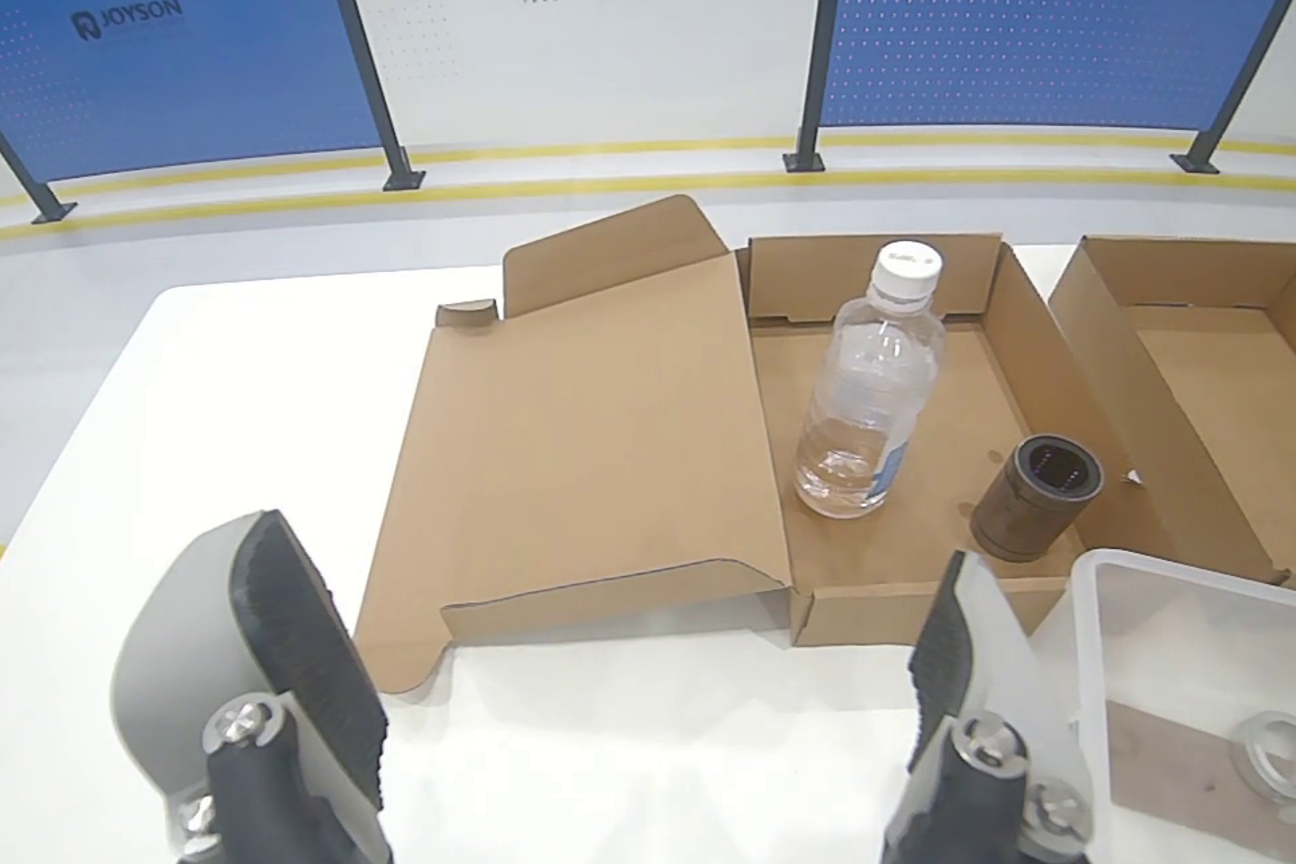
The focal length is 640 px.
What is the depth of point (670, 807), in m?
0.34
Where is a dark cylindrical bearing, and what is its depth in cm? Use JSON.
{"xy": [1040, 497], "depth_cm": 36.3}
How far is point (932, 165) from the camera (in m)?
2.19
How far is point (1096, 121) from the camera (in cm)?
215.8
